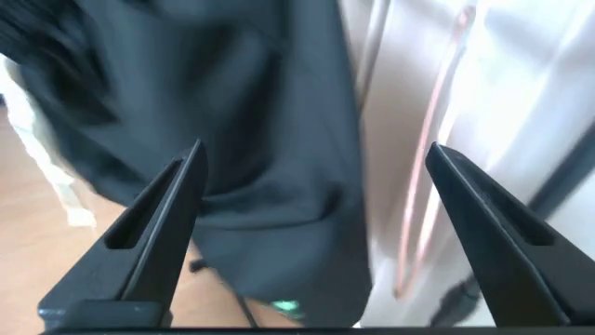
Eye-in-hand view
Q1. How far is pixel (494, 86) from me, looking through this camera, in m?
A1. Around 0.542 metres

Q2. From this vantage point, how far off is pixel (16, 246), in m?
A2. Around 1.218 metres

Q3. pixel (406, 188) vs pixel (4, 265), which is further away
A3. Pixel (4, 265)

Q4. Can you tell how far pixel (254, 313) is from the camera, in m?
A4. Around 1.170 metres

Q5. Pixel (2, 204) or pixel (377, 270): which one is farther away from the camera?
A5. Pixel (2, 204)

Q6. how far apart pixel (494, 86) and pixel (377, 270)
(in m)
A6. Around 0.658 metres

